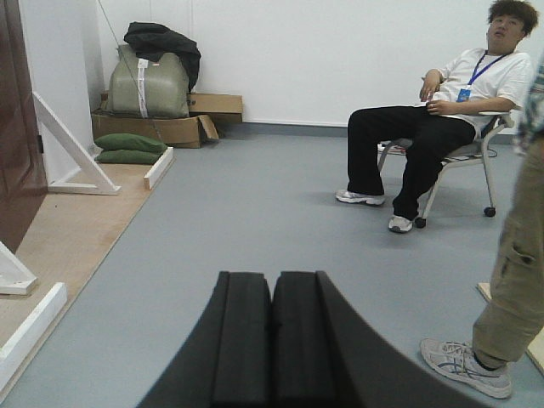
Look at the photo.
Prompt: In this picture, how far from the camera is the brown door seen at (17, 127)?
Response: 1.97 meters

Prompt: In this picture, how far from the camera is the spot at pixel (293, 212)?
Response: 2.38 meters

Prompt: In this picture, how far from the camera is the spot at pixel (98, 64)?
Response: 3.67 meters

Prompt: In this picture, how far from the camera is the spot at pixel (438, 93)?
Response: 2.37 meters

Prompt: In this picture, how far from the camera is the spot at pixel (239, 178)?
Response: 2.83 meters

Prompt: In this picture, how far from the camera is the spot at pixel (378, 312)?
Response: 1.59 meters

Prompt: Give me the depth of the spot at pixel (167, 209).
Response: 2.33 meters

